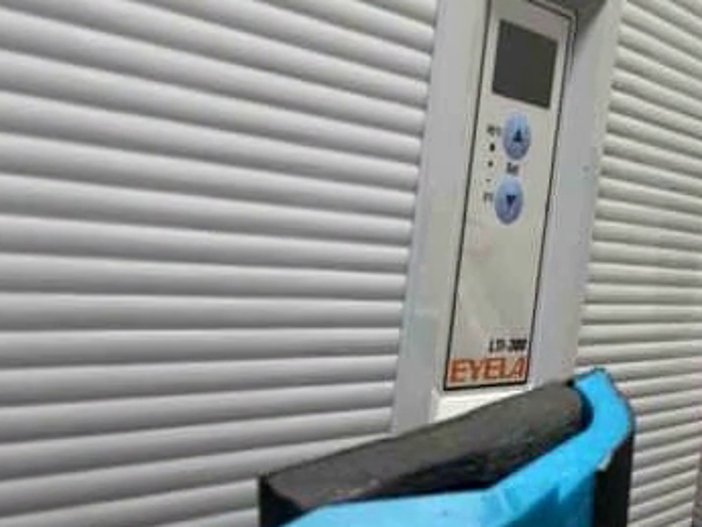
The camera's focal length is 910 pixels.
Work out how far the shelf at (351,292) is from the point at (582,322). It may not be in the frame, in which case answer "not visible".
not visible

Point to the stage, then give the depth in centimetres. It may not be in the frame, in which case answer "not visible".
not visible

